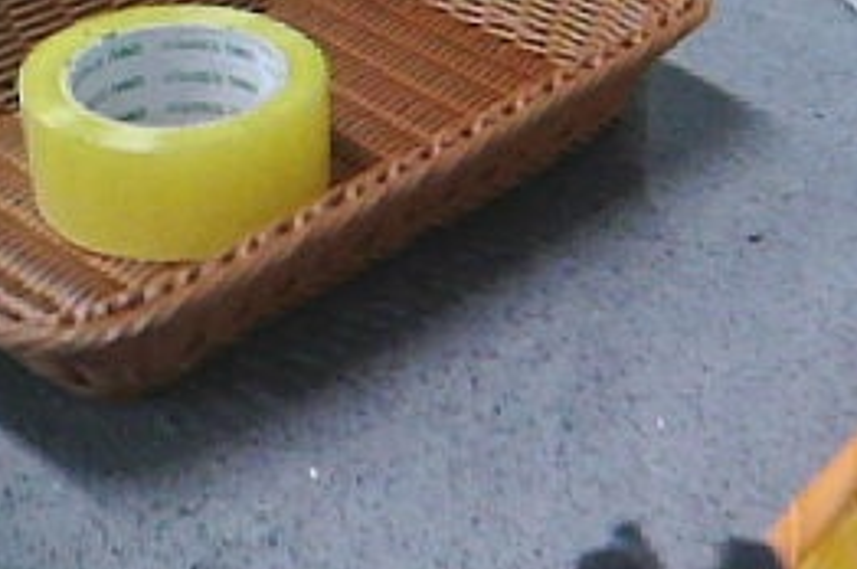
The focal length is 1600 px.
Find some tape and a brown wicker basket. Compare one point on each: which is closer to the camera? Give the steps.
Tape: pixel (168, 168), depth ≈ 56.0 cm
Brown wicker basket: pixel (489, 27), depth ≈ 74.8 cm
Depths: 56.0 < 74.8
Answer: tape
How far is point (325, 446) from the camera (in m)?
0.535
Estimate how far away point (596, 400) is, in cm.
56.5
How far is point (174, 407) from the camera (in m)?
0.545
